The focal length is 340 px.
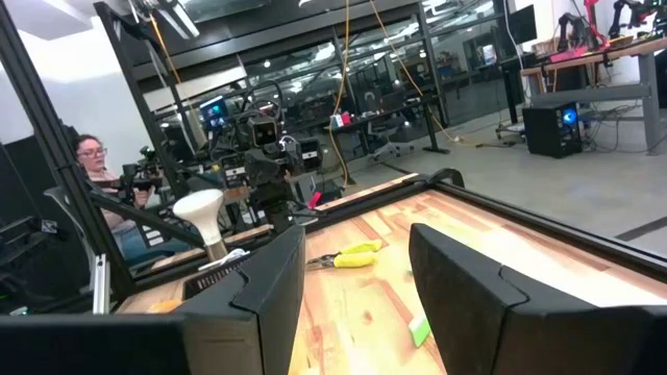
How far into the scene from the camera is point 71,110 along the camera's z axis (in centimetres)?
344.9

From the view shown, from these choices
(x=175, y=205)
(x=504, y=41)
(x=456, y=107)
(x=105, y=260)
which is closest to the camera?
(x=175, y=205)

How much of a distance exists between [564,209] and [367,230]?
7.050ft

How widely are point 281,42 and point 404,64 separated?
1.61 metres

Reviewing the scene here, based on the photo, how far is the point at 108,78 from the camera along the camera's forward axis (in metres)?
3.46

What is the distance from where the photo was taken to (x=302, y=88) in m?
4.39

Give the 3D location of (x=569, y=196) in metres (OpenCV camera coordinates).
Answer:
(1.690, 0.069, 2.420)

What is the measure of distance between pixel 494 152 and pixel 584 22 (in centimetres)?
147.1

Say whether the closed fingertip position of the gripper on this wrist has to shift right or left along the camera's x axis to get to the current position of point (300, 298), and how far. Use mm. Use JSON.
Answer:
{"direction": "left", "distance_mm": 20}

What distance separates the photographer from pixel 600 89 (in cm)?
287.4

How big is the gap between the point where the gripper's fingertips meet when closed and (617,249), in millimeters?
418

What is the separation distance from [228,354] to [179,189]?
191.1 cm

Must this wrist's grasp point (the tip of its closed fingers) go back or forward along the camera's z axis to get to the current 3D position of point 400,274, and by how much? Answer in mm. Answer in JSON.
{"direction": "forward", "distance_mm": 386}

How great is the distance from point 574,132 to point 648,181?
3.104 ft

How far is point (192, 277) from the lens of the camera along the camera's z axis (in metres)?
0.72

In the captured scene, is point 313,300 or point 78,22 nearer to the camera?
point 313,300

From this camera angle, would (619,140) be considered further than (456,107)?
No

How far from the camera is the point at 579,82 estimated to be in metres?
3.46

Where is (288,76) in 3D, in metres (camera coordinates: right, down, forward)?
(-0.568, -1.403, 4.355)

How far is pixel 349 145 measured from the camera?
183.47 inches

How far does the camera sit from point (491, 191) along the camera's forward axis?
9.644ft

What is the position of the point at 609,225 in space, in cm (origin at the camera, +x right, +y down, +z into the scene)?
(158.0, 22.2, 193.5)

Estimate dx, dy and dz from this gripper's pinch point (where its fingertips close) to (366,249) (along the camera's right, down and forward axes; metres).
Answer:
(0.047, 0.090, 0.484)

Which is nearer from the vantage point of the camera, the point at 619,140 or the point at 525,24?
the point at 619,140

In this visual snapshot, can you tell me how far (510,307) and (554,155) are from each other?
3.77 meters

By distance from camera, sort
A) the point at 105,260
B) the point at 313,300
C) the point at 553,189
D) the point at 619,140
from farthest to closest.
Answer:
the point at 619,140 → the point at 553,189 → the point at 105,260 → the point at 313,300

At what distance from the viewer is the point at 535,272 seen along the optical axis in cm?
41.0
